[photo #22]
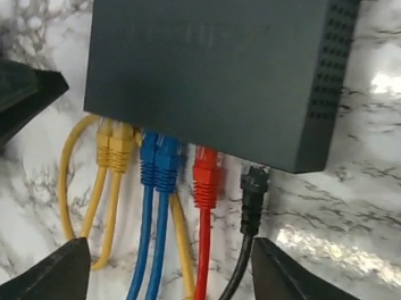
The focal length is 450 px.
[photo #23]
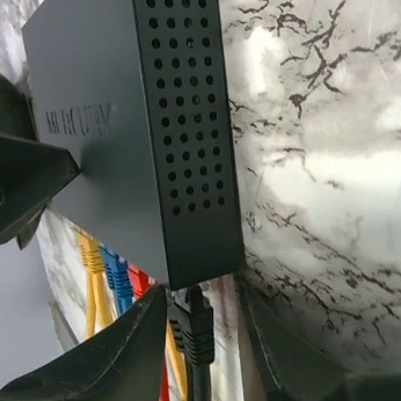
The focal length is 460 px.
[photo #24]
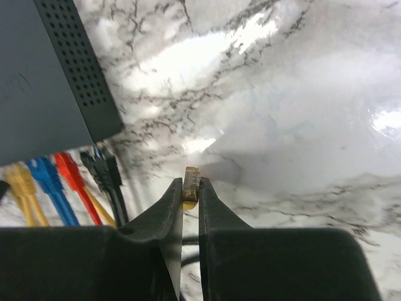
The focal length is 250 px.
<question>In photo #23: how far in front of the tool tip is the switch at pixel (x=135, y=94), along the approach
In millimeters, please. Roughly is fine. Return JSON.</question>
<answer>{"answer_mm": 27}</answer>
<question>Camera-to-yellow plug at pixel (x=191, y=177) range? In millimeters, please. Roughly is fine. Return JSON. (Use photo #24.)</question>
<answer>{"answer_mm": 148}</answer>
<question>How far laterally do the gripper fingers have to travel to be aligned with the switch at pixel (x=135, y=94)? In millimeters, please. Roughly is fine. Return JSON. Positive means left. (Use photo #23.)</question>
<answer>{"left_mm": 17}</answer>
